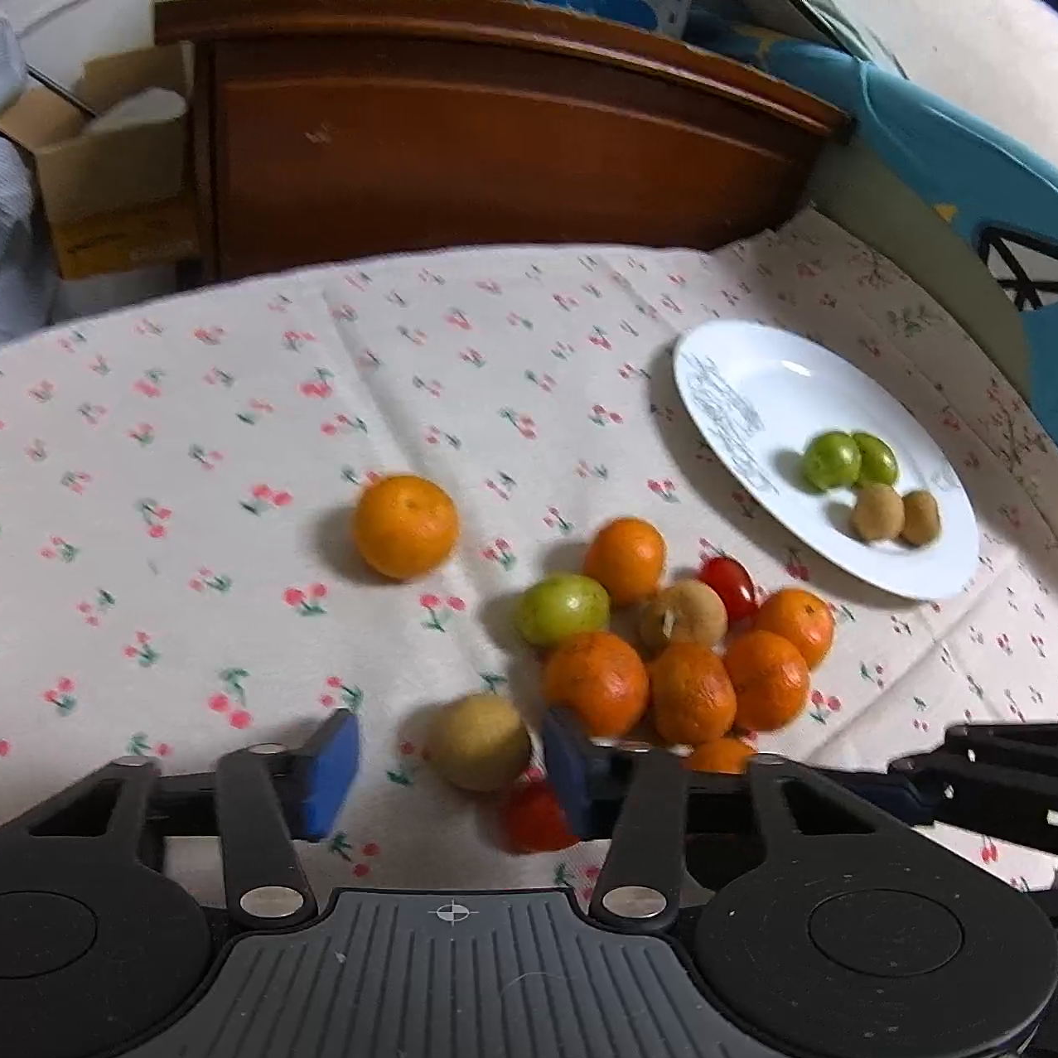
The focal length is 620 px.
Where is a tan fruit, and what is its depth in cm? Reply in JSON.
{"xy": [480, 742], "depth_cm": 15.5}
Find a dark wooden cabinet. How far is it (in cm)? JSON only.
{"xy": [495, 166], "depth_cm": 33.9}
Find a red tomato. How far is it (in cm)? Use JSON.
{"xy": [537, 817], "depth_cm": 15.1}
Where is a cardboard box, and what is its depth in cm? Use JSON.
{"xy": [114, 208], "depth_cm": 38.2}
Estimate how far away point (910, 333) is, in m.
0.33
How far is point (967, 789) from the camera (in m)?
0.12
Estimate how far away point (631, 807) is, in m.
0.08
